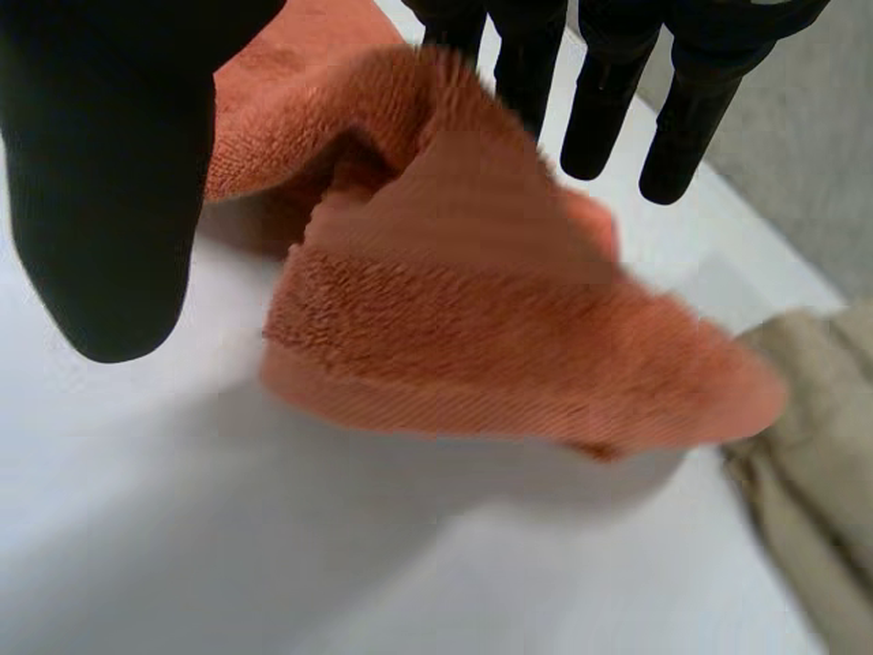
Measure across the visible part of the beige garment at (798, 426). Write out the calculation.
Physical size: about 12.5 cm
Endpoints: (798, 313), (798, 595)
Size in pixels = 595 - 313 = 282 px
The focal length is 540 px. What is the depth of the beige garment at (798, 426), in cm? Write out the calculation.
Depth = focal length * physical size / size in pixels = 540 * 12.5 / 282 = 23.9 cm
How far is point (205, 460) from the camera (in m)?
0.16
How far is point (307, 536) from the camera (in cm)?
15.7
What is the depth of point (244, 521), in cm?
15.2
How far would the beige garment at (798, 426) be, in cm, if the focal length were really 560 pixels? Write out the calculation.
Depth = focal length * physical size / size in pixels = 560 * 12.5 / 282 = 24.8 cm
